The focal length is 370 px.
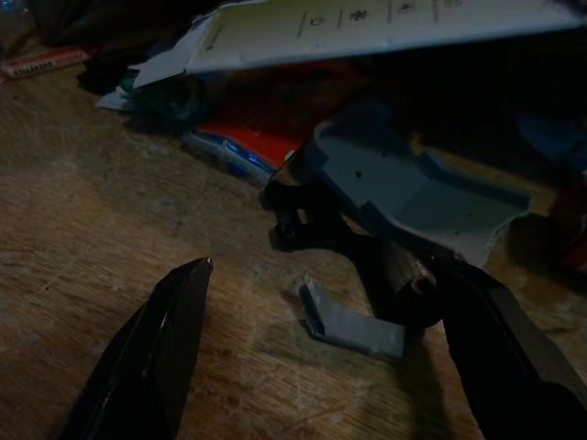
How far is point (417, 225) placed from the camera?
0.13m

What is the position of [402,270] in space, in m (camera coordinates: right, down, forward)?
(0.034, 0.018, 0.119)

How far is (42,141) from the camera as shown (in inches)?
6.41

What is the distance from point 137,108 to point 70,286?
10.0cm

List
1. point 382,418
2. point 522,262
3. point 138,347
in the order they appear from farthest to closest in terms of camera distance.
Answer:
1. point 522,262
2. point 382,418
3. point 138,347

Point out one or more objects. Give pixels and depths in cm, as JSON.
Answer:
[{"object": "small grey scrap", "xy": [353, 326], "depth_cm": 10.8}]

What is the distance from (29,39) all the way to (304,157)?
181mm

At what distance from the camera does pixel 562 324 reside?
11.8 centimetres

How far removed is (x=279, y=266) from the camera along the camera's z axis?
126 mm

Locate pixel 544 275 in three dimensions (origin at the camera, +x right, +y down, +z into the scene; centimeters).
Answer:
(8.7, 2.2, 13.0)

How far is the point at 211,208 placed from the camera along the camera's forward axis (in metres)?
0.14

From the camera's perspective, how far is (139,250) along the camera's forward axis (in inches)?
5.00

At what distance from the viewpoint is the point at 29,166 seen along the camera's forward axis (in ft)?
0.50

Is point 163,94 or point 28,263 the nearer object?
point 28,263

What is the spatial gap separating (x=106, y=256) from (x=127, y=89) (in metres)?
0.07

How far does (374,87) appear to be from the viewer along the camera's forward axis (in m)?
0.20

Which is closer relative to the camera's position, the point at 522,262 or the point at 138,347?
the point at 138,347
